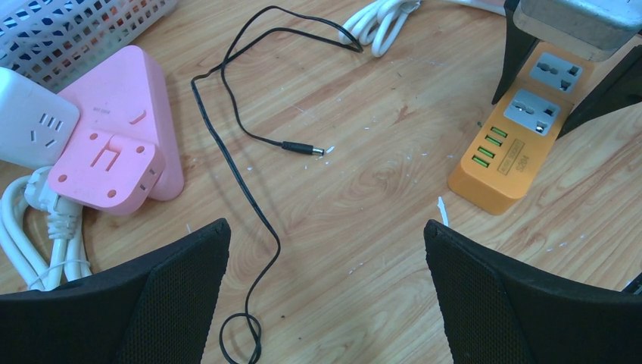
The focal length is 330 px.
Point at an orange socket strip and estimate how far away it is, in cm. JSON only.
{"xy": [493, 174], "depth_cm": 22.8}
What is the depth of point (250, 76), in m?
0.322
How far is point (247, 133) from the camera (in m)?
0.292
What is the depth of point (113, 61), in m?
0.272
